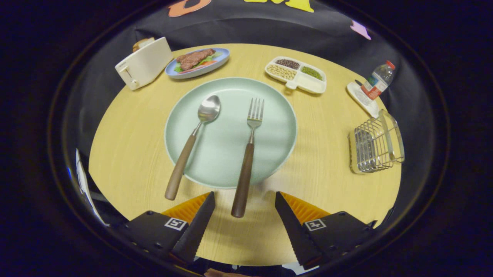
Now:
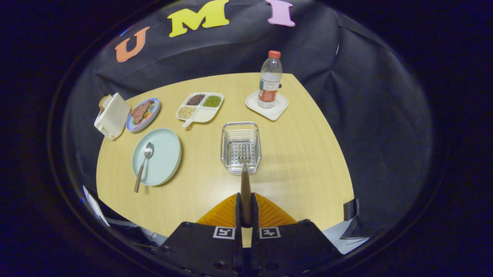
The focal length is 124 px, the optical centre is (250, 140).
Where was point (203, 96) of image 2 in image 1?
[297, 63]
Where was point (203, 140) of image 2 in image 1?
[315, 116]
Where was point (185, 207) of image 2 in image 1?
hidden
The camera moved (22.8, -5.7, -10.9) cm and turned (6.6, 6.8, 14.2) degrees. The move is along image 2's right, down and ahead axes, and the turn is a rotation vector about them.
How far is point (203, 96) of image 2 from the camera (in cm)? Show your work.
Match in image 1: (297, 63)
Lens distortion: too large to triangulate
Depth ≈ 43.9 cm
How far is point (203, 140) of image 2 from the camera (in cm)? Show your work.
Match in image 1: (315, 116)
Lens distortion: too large to triangulate
Depth ≈ 34.8 cm
